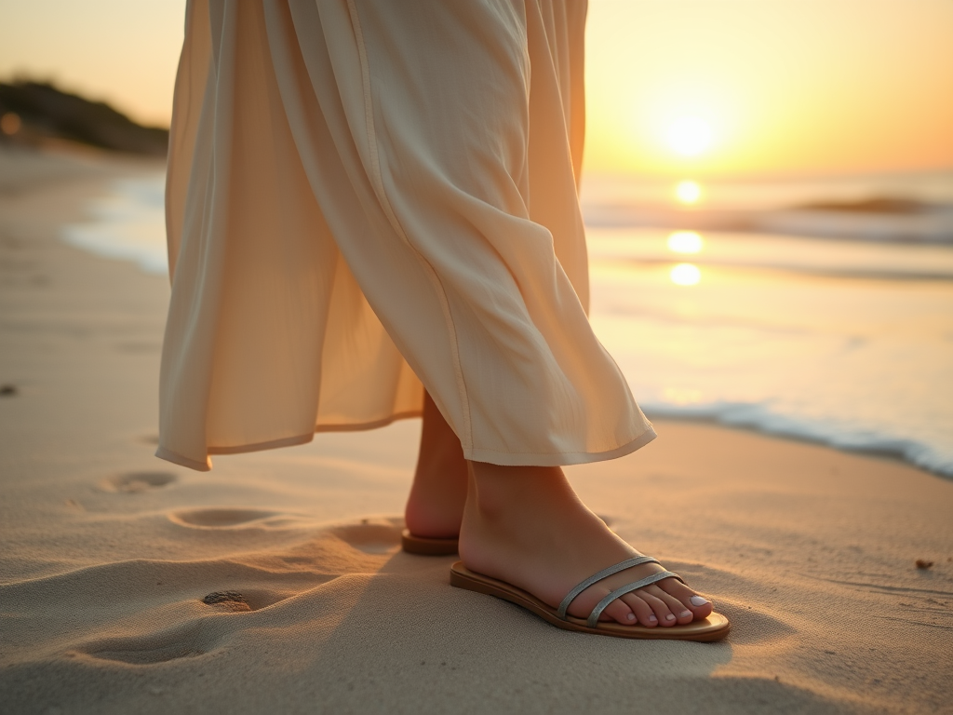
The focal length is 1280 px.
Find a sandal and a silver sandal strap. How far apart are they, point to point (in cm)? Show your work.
Sandal: pixel (593, 623), depth ~ 102.3 cm
Silver sandal strap: pixel (598, 579), depth ~ 104.9 cm
Gap in the image plane ~ 3.1 cm
Depth gap = 104.9 - 102.3 = 2.6 cm
Straight-line distance = sqrt(gap in the image plane**2 + depth gap**2) = sqrt(3.1**2 + 2.6**2) = 4.0 cm
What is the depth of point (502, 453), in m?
1.034
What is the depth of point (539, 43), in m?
1.134
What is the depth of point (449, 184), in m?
1.019
